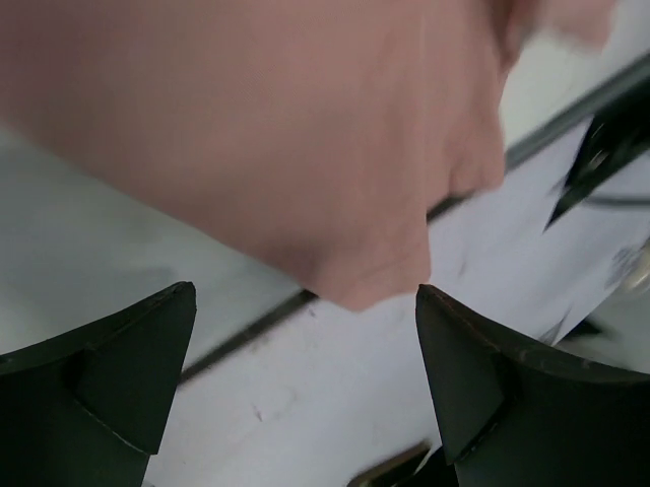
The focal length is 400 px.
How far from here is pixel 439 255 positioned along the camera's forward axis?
27.4 cm

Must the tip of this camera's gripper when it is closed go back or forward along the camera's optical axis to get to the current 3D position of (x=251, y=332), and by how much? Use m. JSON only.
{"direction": "forward", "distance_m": 0.057}

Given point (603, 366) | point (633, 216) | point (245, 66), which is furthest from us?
point (633, 216)

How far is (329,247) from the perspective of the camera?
20.4 cm

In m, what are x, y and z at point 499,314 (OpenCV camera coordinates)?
(0.203, 0.074, 0.442)

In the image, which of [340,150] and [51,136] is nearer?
[51,136]

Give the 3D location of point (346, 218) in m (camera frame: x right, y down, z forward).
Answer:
(0.015, -0.014, 0.199)

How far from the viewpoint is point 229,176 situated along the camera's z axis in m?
0.147

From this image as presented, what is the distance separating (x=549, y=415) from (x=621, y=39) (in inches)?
11.84

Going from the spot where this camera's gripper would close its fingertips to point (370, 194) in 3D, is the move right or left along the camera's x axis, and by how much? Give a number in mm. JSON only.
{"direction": "right", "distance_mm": 32}

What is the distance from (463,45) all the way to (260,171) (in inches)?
4.32

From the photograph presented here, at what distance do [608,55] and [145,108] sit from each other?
29.5 cm

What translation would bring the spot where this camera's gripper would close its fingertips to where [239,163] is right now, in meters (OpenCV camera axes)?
(-0.023, -0.047, -0.003)

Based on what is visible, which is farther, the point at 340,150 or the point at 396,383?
the point at 396,383

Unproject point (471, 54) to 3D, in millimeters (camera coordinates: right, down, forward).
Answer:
(72, -90, 183)

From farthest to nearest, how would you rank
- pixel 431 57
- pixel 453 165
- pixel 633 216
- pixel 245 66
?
pixel 633 216, pixel 453 165, pixel 431 57, pixel 245 66

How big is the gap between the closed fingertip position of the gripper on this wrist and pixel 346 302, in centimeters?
9.3

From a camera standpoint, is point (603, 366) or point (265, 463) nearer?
point (603, 366)

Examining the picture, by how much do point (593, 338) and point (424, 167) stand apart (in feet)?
2.732

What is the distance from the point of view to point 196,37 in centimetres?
11.3

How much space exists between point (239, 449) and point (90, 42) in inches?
10.06

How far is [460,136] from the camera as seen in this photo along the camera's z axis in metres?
0.214

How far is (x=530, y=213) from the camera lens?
1.072 feet

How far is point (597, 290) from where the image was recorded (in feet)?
2.319

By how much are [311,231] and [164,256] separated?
6.9cm

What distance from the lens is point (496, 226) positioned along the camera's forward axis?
0.991 feet

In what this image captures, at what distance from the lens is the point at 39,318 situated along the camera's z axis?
5.30 inches
